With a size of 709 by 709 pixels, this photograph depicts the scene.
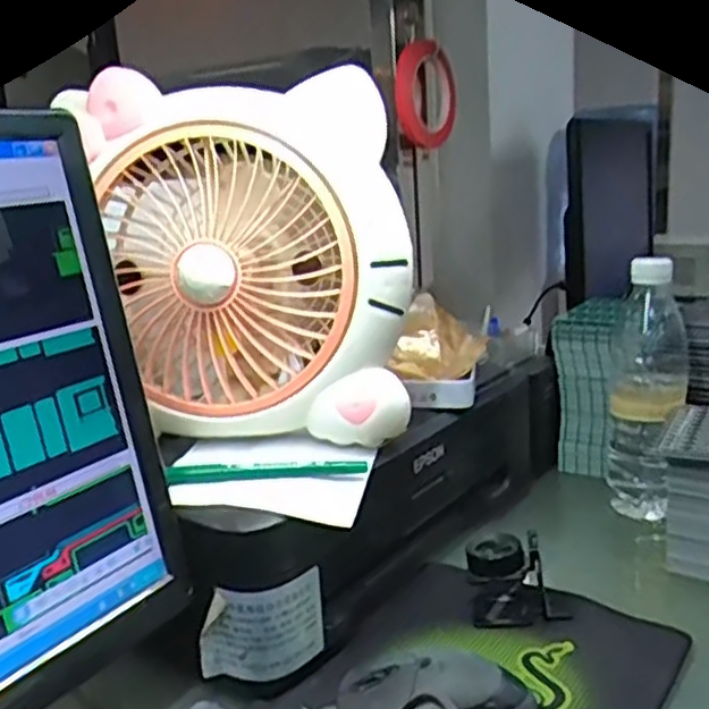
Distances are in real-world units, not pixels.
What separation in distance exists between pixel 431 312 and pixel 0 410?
0.387m

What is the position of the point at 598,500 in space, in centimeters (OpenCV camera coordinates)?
(23.2, 13.9, 76.0)

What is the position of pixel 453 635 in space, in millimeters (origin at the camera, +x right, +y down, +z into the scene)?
(68, 193, 548)

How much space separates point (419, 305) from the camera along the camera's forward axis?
0.701 meters

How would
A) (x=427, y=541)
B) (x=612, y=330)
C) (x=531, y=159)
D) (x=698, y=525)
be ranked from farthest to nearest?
(x=531, y=159) → (x=612, y=330) → (x=427, y=541) → (x=698, y=525)

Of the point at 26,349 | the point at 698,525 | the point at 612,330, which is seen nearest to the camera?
the point at 26,349

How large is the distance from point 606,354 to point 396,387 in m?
0.290

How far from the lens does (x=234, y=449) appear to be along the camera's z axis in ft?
1.907

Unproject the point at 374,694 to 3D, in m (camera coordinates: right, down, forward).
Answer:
(0.012, 0.196, 0.460)

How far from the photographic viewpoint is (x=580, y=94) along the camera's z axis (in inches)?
88.40

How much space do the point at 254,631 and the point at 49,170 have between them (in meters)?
0.290

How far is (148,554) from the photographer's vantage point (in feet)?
1.540

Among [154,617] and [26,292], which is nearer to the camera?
[26,292]

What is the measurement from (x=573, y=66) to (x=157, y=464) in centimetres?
203.4

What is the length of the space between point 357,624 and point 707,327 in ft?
1.251

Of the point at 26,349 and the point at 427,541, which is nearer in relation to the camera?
the point at 26,349

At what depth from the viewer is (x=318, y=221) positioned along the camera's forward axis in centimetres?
53.3

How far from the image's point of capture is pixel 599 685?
48.3 cm

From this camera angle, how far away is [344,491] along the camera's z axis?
533mm

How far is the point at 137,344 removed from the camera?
564mm

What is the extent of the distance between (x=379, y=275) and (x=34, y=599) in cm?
28.2

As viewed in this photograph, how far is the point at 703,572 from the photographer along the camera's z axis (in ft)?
1.933

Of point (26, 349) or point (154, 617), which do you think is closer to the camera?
point (26, 349)
